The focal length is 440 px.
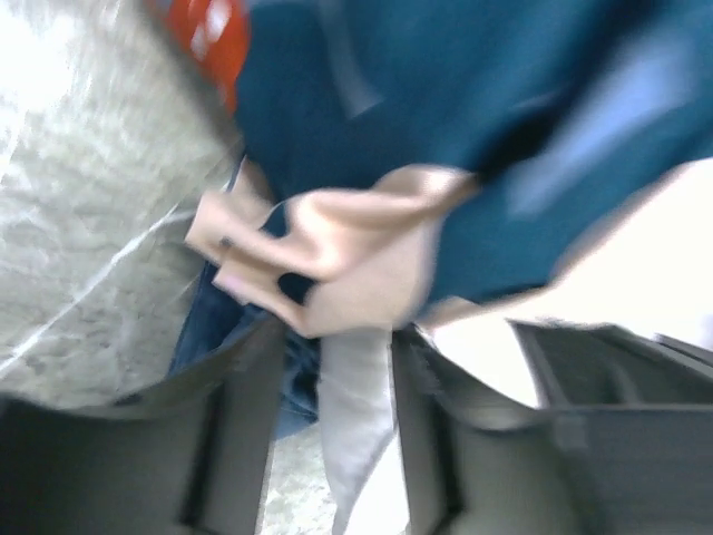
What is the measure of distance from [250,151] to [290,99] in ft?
0.165

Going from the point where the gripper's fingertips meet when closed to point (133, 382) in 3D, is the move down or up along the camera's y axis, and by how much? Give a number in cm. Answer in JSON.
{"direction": "down", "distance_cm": 3.3}

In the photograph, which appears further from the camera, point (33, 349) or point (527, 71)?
point (33, 349)

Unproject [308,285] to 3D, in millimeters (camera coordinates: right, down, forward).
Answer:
(-14, 5, 133)

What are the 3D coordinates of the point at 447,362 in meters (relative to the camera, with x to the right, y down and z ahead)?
(0.021, 0.021, 0.100)

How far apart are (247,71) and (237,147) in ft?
0.184

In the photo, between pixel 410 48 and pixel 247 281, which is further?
pixel 247 281

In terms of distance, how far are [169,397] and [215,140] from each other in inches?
5.60

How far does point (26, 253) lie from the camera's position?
15.8 cm

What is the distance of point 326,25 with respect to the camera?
0.380 feet

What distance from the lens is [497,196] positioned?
3.61 inches

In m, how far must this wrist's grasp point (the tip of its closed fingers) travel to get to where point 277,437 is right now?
0.130

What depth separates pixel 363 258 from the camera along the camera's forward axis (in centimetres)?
11.8

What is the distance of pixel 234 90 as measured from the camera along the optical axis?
156 millimetres

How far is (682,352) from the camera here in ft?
0.451

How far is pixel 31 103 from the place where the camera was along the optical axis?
0.150 m

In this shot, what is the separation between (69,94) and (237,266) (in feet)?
0.302

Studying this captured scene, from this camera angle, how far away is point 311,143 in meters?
0.135

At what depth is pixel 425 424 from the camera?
0.074m

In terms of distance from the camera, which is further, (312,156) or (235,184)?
(235,184)

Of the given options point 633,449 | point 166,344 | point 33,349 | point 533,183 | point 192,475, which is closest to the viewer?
point 633,449

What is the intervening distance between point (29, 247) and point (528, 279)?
17.1 cm

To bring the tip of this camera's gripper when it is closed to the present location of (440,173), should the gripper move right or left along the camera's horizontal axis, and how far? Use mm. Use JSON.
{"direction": "right", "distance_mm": 26}

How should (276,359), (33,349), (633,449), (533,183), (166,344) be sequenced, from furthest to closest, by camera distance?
(166,344) > (33,349) > (276,359) > (533,183) > (633,449)

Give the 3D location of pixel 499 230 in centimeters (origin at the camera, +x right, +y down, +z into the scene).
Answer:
(3.1, -0.9, 9.3)

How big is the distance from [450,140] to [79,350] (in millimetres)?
168

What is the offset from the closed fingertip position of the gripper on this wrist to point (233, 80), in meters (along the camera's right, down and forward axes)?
(-0.037, -0.085, 0.004)
